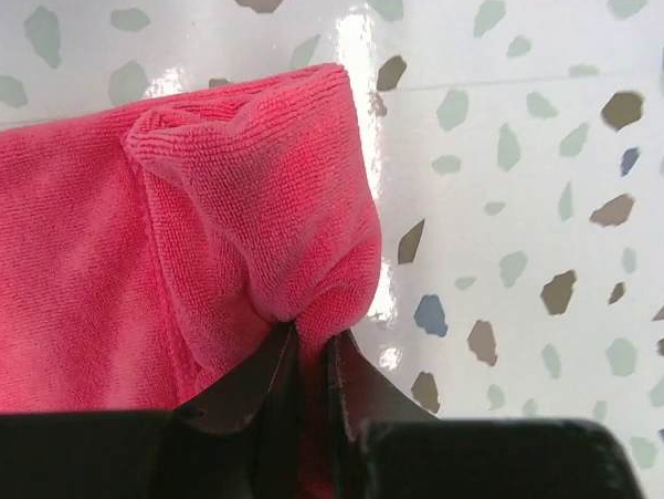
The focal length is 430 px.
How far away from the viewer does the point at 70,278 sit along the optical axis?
135 millimetres

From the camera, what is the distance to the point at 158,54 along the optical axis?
0.14 m

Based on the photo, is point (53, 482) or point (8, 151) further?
point (8, 151)

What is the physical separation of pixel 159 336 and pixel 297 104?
88 mm

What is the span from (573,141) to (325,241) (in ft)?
0.39

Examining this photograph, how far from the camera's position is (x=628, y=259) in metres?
0.18

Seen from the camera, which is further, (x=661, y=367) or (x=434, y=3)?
(x=661, y=367)

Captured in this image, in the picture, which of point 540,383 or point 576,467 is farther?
point 540,383

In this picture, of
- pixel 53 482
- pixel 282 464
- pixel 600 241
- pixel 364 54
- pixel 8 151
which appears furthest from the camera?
pixel 600 241

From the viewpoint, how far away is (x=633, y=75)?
0.555 ft

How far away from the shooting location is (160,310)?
0.461ft

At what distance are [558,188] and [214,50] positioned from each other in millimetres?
139

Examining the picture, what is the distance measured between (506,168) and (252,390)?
0.427 ft

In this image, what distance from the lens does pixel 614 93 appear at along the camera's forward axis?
0.554 ft

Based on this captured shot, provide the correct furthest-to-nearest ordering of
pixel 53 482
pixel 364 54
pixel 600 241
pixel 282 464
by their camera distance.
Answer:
pixel 600 241 → pixel 364 54 → pixel 282 464 → pixel 53 482

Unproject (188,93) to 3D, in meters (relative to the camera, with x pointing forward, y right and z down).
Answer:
(0.134, -0.045, -0.048)

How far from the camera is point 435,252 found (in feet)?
0.54

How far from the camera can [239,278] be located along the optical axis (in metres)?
0.12

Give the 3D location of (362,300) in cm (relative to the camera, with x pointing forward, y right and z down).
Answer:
(12.5, 0.9, 1.5)

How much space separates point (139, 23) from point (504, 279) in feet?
0.52

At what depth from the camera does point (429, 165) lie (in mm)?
160

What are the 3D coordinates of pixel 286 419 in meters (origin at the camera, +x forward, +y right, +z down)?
(0.102, -0.011, 0.041)

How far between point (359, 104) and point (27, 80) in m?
0.11
